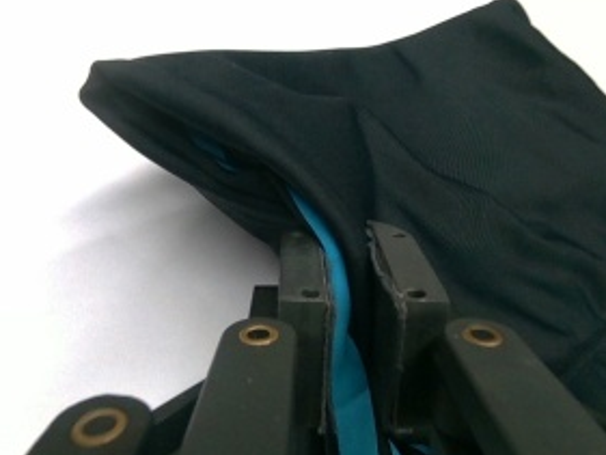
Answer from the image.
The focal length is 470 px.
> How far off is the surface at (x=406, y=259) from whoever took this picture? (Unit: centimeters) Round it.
about 9 centimeters
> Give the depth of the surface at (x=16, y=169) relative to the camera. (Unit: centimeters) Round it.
about 13 centimeters
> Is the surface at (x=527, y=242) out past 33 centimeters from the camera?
nope
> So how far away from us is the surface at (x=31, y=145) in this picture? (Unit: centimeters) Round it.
about 14 centimeters
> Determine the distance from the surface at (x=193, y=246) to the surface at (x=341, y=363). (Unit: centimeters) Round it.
about 7 centimeters
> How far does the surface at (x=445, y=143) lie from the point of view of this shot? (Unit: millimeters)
about 168 millimeters
